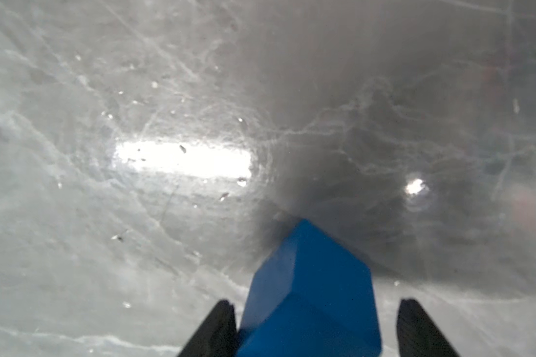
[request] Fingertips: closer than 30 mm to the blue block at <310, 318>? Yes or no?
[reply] yes
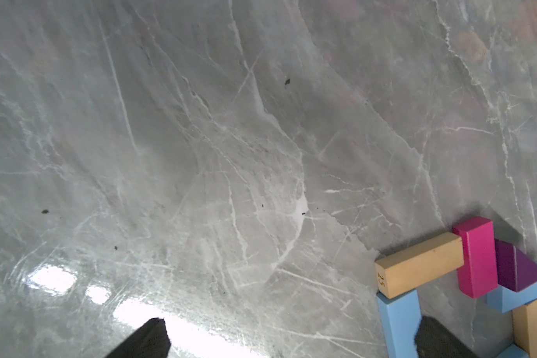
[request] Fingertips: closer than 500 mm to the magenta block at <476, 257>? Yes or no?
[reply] yes
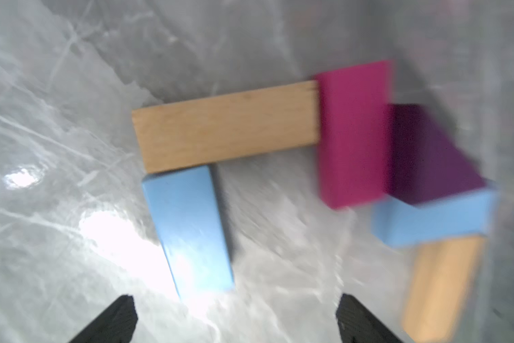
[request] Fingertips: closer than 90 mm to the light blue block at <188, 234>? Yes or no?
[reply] yes
